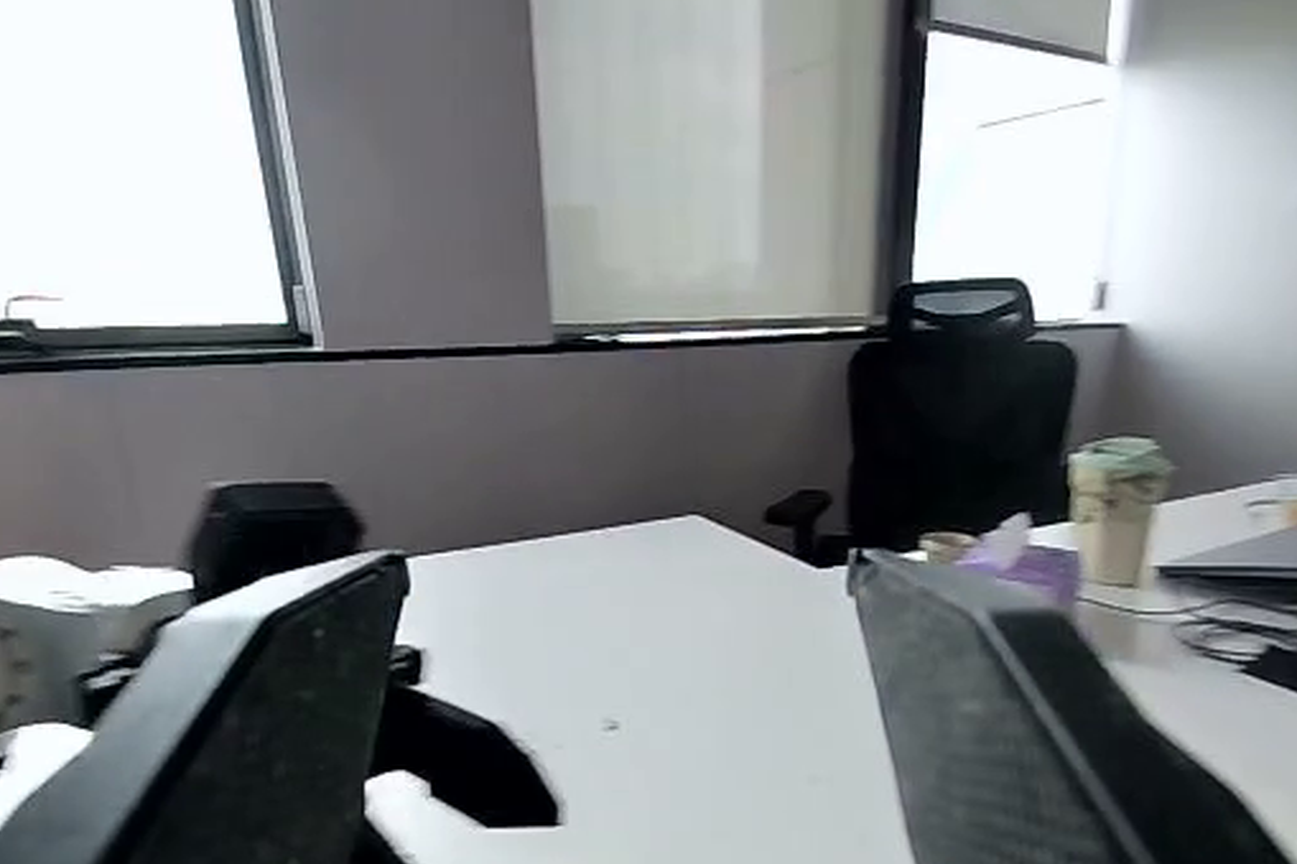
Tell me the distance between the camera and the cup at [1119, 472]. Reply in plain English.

Approximately 76.9 cm.

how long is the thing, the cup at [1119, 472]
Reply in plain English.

That's around 14.9 cm.

